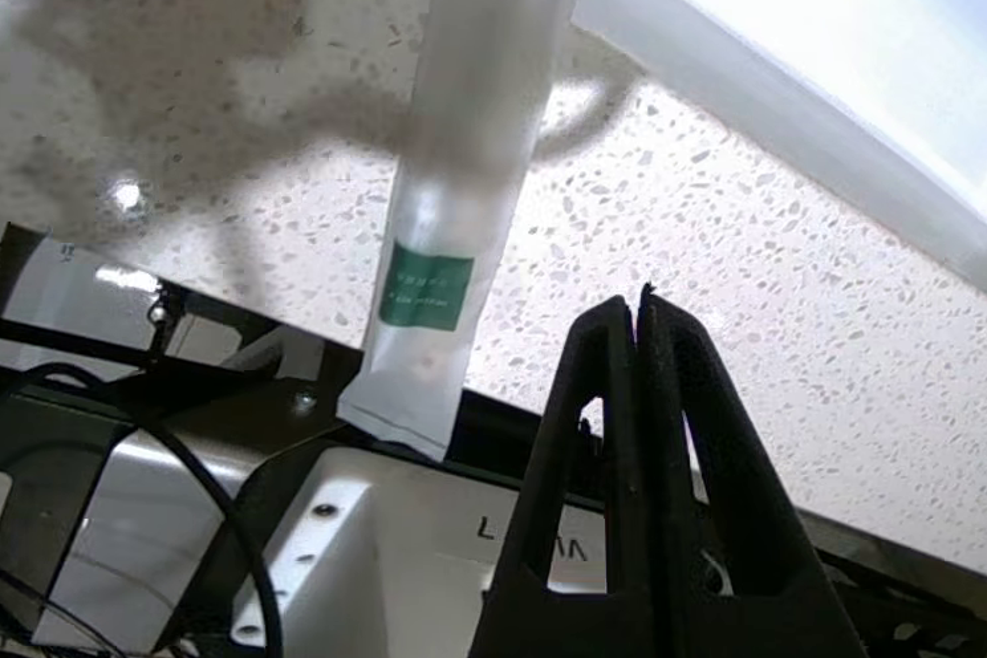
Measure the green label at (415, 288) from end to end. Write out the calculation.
True size ≈ 2.5 cm
Edge pixels: (385, 283), (465, 298)
Size in the image = sqrt((465 - 385)^2 + (298 - 283)^2) = 81 px
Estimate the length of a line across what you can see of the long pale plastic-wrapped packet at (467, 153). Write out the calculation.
True size ≈ 3.4 cm
Edge pixels: (407, 136), (525, 171)
Size in the image = sqrt((525 - 407)^2 + (171 - 136)^2) = 123 px
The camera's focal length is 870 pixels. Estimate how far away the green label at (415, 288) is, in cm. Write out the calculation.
Distance from the camera = focal length * true size / size in the image = 870 * 2.5 / 81 = 26.9 cm
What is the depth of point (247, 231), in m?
0.259
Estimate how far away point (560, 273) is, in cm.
29.2
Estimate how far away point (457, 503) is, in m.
0.395
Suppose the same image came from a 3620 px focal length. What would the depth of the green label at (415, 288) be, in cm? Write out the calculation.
Distance from the camera = focal length * true size / size in the image = 3620 * 2.5 / 81 = 111.7 cm
